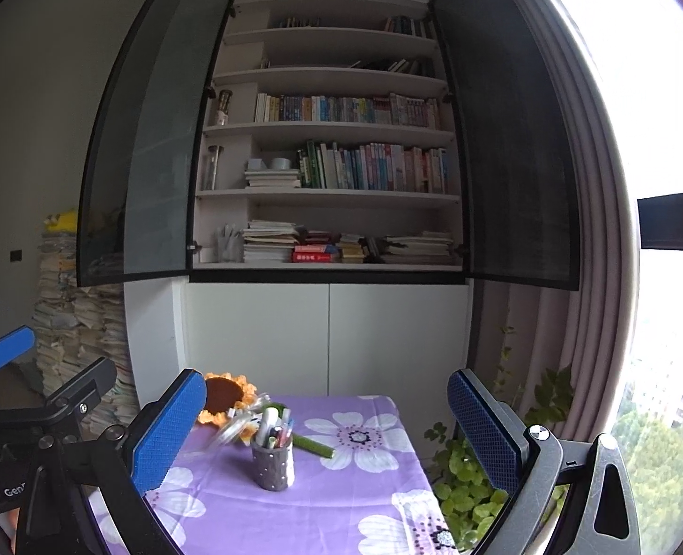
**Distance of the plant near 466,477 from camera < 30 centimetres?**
No

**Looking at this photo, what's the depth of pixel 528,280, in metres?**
~0.683 metres

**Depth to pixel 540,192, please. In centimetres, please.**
~62.4 centimetres

